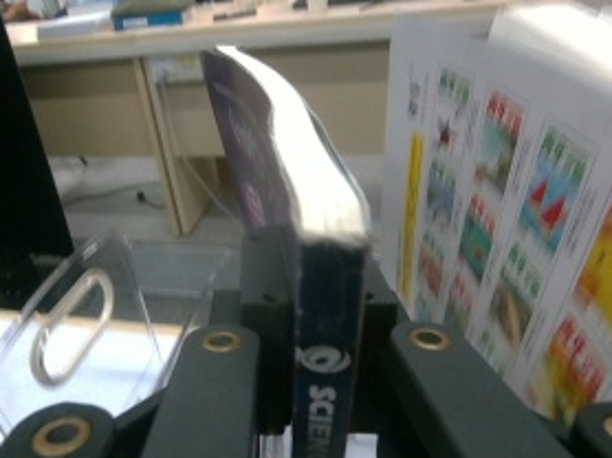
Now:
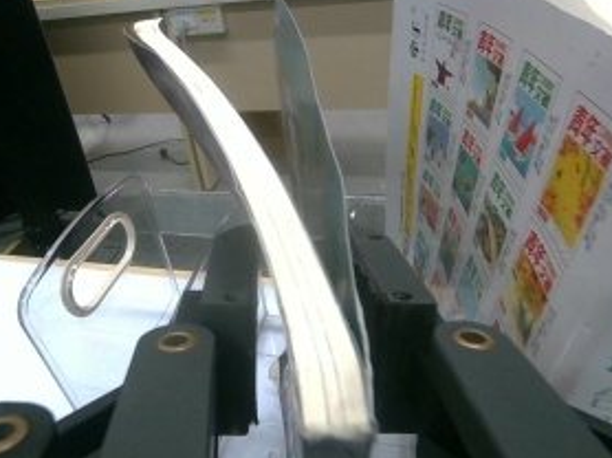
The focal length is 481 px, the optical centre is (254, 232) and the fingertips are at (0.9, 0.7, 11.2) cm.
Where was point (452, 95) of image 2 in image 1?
[458, 156]
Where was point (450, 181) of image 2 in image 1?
[456, 246]
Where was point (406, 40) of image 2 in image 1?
[403, 96]
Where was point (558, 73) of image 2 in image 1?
[595, 142]
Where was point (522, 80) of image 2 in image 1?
[547, 146]
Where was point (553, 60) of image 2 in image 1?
[588, 128]
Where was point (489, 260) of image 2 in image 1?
[511, 338]
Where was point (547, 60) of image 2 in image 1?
[579, 127]
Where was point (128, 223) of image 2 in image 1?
[106, 280]
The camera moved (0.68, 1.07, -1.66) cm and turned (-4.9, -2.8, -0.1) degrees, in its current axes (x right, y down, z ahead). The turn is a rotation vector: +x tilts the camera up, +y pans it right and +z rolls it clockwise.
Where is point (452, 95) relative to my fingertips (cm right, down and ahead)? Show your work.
Match in image 1: (458, 156)
Lens distortion: small
Corrected for the turn = (458, 156) rotated by (4.9, 2.8, 0.1) degrees = (490, 111)
Shift in x = 490 - 452 = 38 px
Pixels from centre = 490 - 254 = 236 px
Depth = (focal length × move right - pixels from centre × move ahead) / shift = (481 × 0.68 - 236 × (-1.66)) / 38 = (327.08 - (-391.76)) / 38 = 718.84 / 38 = 18.9 cm
Right of the camera = (x - centre x) × depth / focal length = (452 - 254) × 18.9 / 481 = 7.8 cm
Down from the camera = (y - centre y) × depth / focal length = (95 - 232) × 18.9 / 481 = -5.4 cm
Offset = (right, down, depth) - fingertips = (7.8, -5.4, 18.9) - (0.9, 0.7, 11.2) = (6.9, -6.1, 7.7) cm
Would closing now pinch that exact spot? no
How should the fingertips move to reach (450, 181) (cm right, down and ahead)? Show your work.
Match in image 1: (456, 246)
Lens distortion: small
Corrected for the turn = (456, 246) rotated by (4.9, 2.8, 0.1) degrees = (485, 205)
Shift in x = 485 - 450 = 35 px
Pixels from centre = 485 - 254 = 231 px
Depth = (focal length × move right - pixels from centre × move ahead) / shift = (481 × 0.68 - 231 × (-1.66)) / 35 = (327.08 - (-383.46)) / 35 = 710.54 / 35 = 20.3 cm
Right of the camera = (x - centre x) × depth / focal length = (450 - 254) × 20.3 / 481 = 8.3 cm
Down from the camera = (y - centre y) × depth / focal length = (181 - 232) × 20.3 / 481 = -2.2 cm
Offset = (right, down, depth) - fingertips = (8.3, -2.2, 20.3) - (0.9, 0.7, 11.2) = (7.4, -2.9, 9.1) cm
Would closing now pinch that exact spot? no
